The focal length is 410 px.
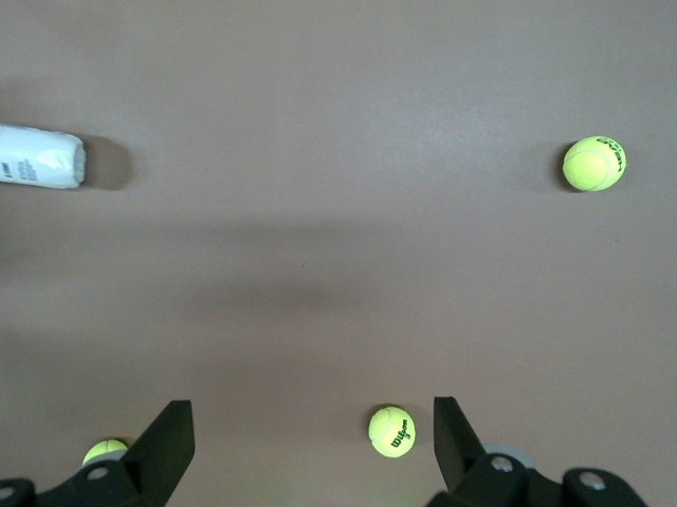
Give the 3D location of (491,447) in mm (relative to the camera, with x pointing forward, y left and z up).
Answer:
(633, -235, -300)

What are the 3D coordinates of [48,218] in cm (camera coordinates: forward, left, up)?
(62.0, 44.8, 5.7)

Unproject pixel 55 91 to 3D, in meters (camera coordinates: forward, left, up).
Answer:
(0.580, 0.409, 0.235)

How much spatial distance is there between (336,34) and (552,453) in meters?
0.690

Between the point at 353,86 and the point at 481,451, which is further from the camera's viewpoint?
the point at 353,86

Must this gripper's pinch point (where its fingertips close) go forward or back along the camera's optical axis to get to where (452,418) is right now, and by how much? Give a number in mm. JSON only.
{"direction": "back", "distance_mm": 35}

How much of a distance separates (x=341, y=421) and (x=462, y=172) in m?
0.422

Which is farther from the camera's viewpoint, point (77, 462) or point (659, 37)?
point (77, 462)

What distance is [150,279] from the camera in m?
0.625

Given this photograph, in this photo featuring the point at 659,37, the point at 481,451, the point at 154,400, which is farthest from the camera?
the point at 154,400

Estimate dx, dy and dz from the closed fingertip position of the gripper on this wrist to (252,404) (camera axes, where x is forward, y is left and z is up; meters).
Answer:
(0.490, 0.131, -0.179)

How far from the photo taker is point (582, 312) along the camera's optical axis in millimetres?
578

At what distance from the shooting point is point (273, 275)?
60.7 centimetres

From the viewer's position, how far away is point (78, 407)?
683 millimetres

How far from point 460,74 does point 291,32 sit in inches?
9.00

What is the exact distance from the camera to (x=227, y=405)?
658mm

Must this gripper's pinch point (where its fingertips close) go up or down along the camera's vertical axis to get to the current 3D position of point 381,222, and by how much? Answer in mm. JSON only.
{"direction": "up", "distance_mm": 106}

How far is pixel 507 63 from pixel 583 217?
0.748 ft

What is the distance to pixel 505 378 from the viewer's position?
0.609 meters

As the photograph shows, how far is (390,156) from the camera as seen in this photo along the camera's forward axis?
558 mm

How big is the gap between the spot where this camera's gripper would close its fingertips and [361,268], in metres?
0.434

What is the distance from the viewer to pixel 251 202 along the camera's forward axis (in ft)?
1.927

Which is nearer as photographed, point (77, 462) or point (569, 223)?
point (569, 223)

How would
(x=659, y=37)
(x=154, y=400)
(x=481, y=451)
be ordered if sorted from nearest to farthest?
1. (x=481, y=451)
2. (x=659, y=37)
3. (x=154, y=400)

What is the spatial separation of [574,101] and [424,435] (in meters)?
0.524

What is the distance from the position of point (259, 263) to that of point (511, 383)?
41.7 centimetres

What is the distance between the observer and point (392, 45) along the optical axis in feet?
1.735
